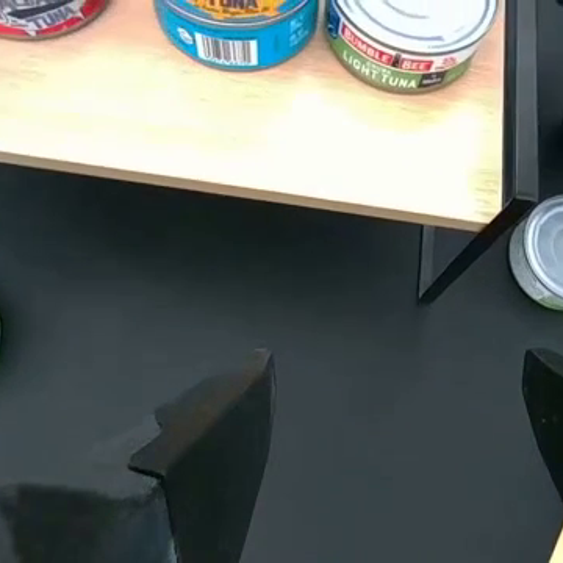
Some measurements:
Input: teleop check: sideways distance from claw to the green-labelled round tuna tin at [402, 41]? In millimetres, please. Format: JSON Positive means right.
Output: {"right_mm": 15}
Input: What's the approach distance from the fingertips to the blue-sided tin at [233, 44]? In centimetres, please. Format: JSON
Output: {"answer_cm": 16.4}
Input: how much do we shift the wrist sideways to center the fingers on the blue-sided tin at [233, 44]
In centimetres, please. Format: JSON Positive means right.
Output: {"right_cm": -6.4}
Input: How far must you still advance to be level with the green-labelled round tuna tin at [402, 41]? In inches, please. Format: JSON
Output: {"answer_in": 6.4}
